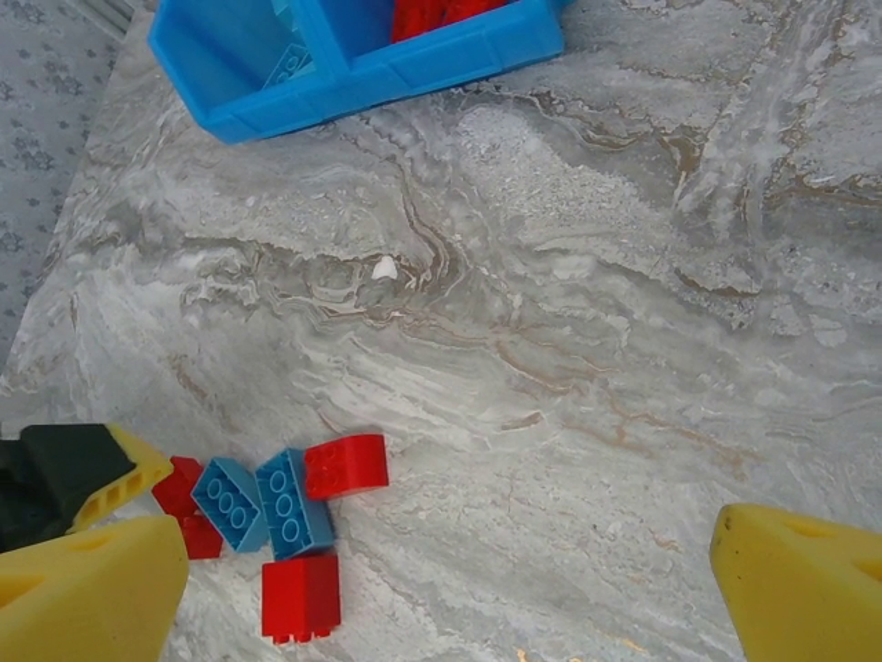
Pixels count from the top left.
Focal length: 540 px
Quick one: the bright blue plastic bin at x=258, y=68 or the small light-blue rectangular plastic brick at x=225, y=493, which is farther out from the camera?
The bright blue plastic bin, I'd say.
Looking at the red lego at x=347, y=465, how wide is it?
About 3.3cm.
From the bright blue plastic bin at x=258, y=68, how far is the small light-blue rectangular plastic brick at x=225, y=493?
My estimate is 37.3cm.
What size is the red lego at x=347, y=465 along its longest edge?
It's 5.2cm long.
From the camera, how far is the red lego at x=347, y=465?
Around 31.9cm.
